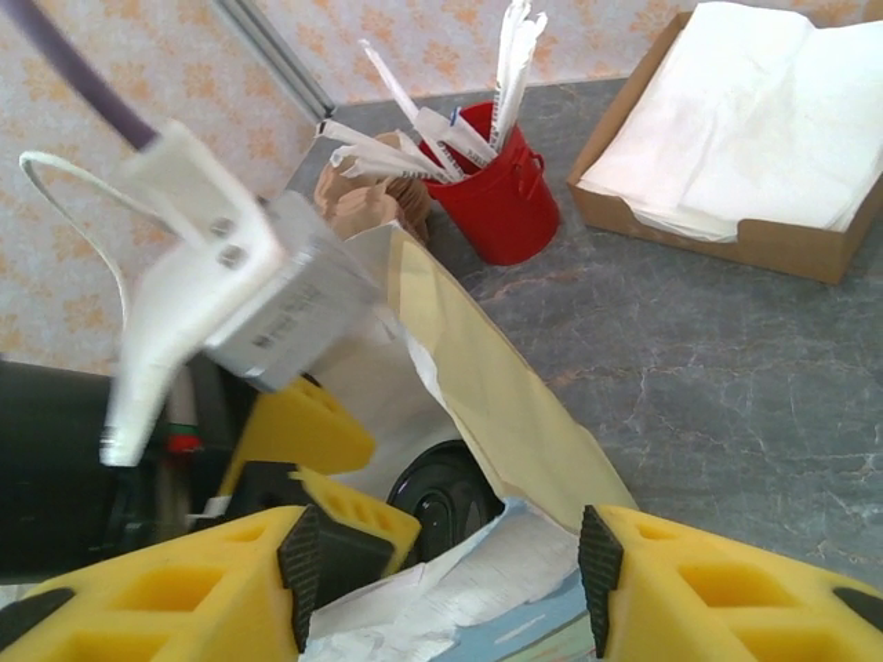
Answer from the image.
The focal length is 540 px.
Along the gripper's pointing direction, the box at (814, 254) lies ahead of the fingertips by 26.4cm.
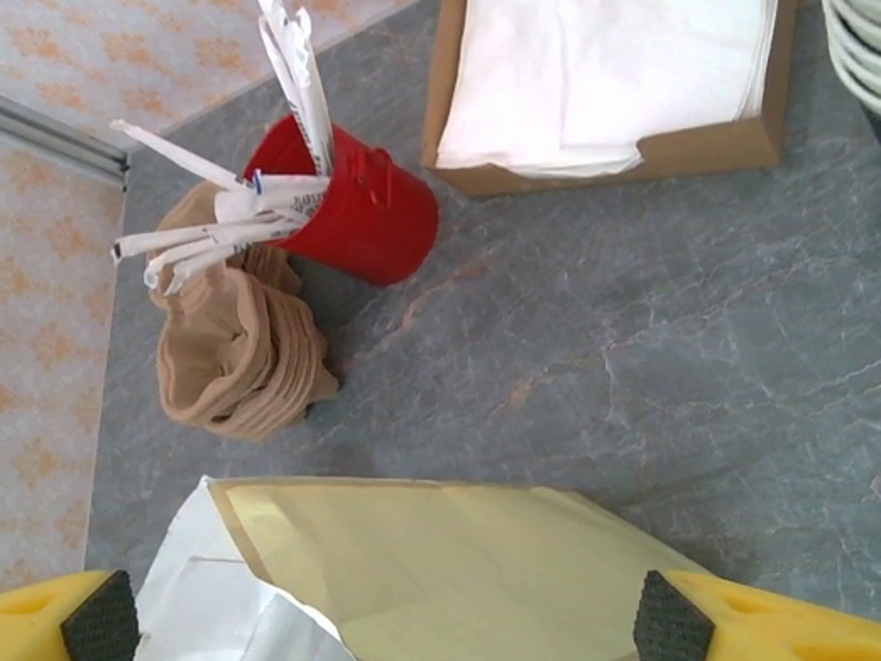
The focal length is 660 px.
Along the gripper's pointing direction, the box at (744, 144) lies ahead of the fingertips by 28.5cm.
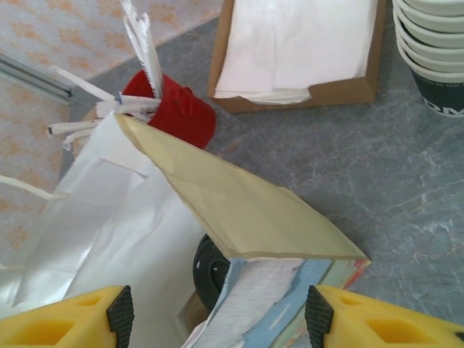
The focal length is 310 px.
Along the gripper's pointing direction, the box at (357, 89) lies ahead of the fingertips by 26.8cm.
